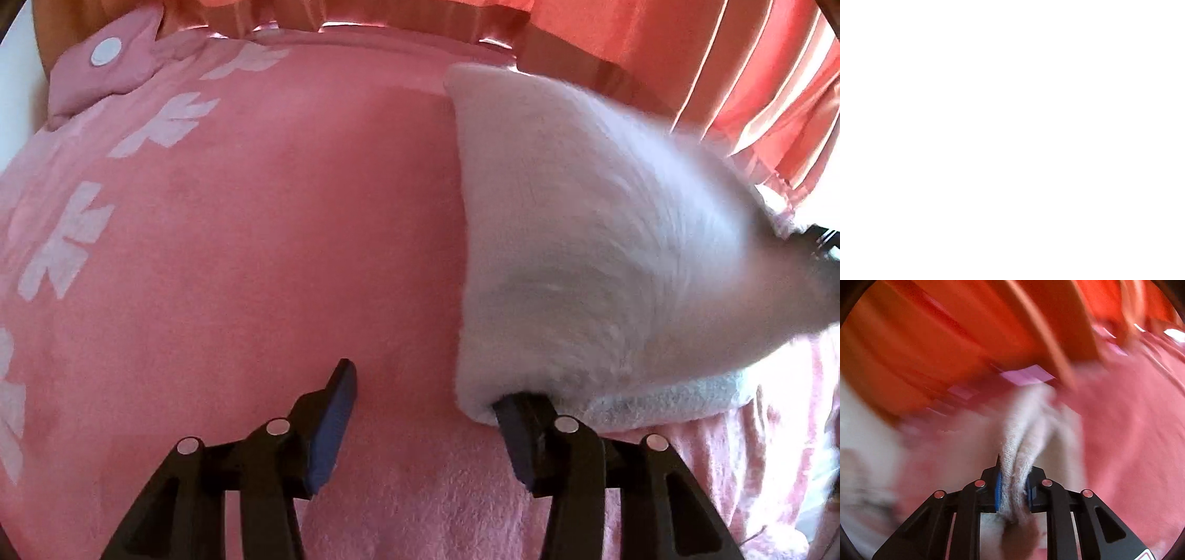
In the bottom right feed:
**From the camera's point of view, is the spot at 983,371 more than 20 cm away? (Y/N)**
Y

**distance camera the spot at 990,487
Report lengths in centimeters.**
Approx. 8.1 cm

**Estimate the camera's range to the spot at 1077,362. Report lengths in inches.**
Approx. 11.5 in

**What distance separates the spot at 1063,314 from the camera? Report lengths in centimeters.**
Approx. 18.6 cm

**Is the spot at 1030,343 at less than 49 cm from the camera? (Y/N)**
Y

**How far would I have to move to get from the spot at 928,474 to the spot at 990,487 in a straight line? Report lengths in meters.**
Approx. 0.336 m

